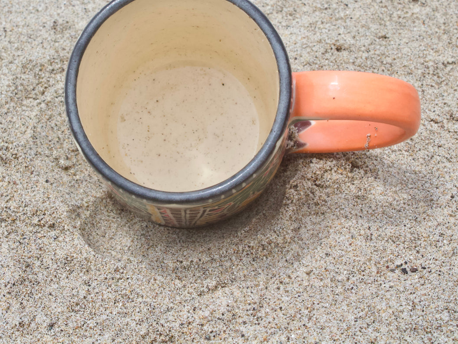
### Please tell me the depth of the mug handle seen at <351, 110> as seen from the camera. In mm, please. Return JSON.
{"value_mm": 278}

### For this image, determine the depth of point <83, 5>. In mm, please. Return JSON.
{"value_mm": 382}

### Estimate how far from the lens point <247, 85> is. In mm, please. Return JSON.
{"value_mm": 354}

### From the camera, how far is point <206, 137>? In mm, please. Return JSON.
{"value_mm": 350}

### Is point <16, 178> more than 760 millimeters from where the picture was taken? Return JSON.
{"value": false}

